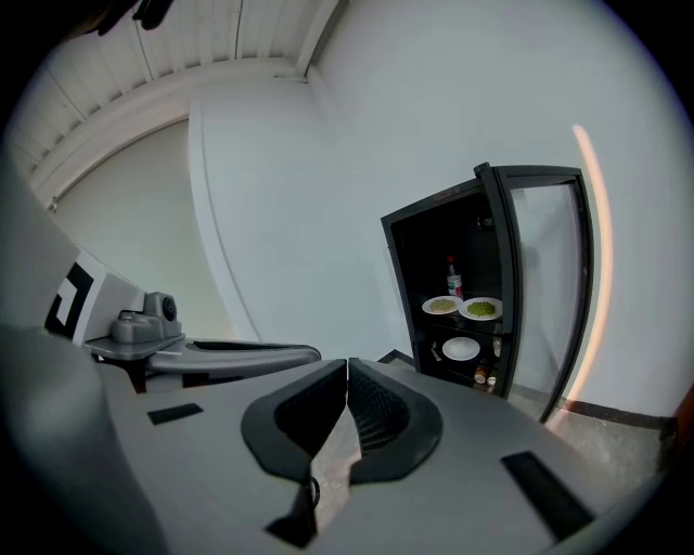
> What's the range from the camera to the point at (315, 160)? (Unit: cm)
97.0 centimeters.
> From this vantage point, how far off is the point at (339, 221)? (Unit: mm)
1060 millimeters.
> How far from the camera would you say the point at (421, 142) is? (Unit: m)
0.618 meters.
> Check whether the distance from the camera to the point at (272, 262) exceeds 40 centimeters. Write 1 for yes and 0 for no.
1
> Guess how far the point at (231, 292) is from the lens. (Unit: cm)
79.8 centimeters.
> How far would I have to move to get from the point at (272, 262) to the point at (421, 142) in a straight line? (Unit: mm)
1004 millimeters.
